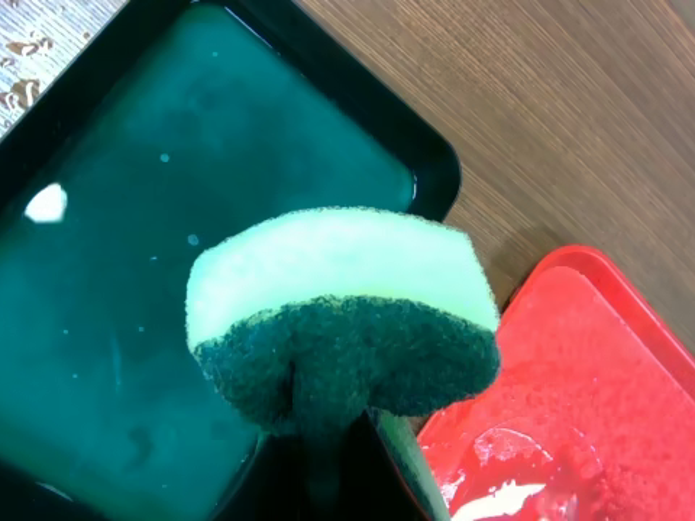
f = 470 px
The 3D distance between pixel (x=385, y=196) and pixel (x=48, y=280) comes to 19 centimeters.
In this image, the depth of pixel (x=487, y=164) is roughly 33 centimeters.
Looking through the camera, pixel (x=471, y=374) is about 9 centimeters away.
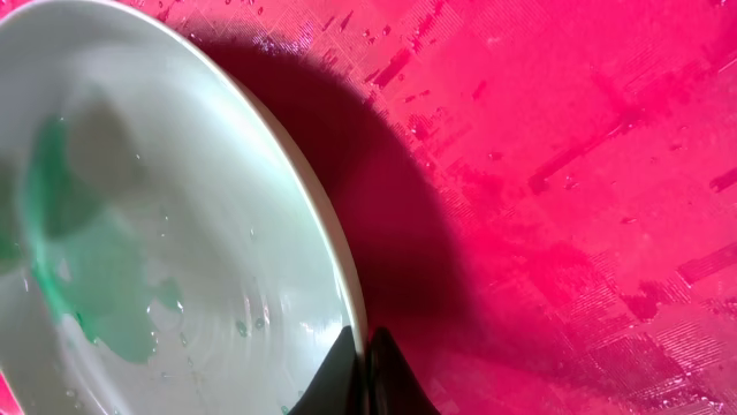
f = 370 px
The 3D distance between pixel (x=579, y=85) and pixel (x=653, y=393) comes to 7 centimeters.
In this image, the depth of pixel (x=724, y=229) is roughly 7 centimeters.
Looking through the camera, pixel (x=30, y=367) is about 15 centimeters away.
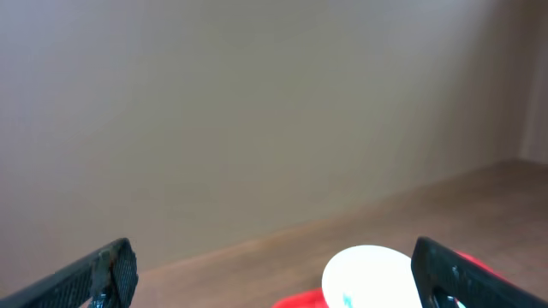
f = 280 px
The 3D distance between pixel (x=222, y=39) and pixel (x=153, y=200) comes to 36 centimeters.
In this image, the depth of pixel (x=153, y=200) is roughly 59 centimeters.
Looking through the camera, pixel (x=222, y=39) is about 54 centimeters away.
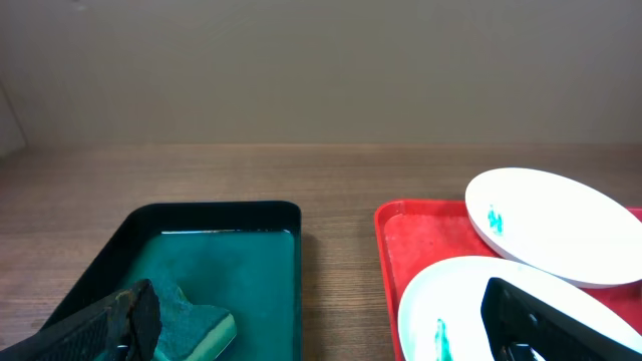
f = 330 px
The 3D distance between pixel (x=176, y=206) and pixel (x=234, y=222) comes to 7 centimeters.
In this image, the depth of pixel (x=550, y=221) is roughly 40 centimeters.
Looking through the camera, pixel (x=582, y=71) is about 57 centimeters away.
